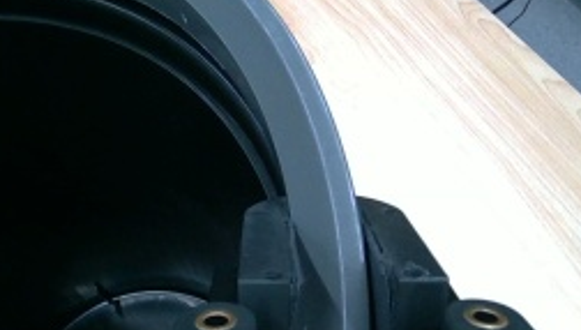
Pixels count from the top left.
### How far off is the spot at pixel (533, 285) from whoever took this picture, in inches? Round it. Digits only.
15

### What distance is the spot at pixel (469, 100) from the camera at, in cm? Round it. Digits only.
47

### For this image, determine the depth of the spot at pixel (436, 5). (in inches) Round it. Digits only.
21

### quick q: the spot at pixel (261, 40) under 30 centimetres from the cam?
yep

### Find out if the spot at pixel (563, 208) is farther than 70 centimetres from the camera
nope

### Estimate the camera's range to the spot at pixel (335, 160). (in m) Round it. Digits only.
0.09

